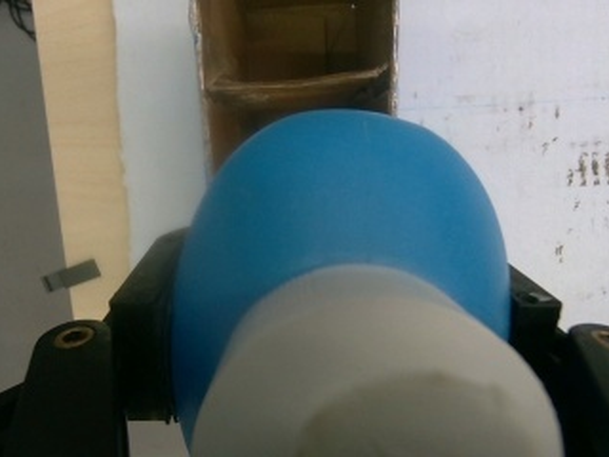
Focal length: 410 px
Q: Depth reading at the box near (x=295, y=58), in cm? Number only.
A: 37.2
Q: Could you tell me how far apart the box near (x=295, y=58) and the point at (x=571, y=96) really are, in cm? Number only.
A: 24.6
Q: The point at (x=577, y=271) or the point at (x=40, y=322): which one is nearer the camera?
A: point at (x=577, y=271)
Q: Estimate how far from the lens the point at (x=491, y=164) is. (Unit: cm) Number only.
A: 39.3
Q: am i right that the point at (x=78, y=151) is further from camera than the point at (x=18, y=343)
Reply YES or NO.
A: NO
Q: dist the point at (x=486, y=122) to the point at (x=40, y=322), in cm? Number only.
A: 121.6
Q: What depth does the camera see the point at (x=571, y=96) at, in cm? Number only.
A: 38.3
